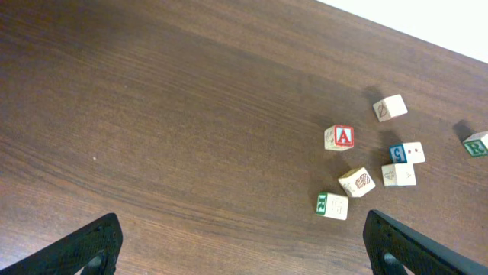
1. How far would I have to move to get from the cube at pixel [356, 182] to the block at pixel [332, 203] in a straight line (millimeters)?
about 47 millimeters
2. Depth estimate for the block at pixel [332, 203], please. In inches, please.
about 13 inches
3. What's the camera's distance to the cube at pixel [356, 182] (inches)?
about 13 inches
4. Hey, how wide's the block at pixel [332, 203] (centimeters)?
about 4 centimeters
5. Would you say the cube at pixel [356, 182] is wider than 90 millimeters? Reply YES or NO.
NO
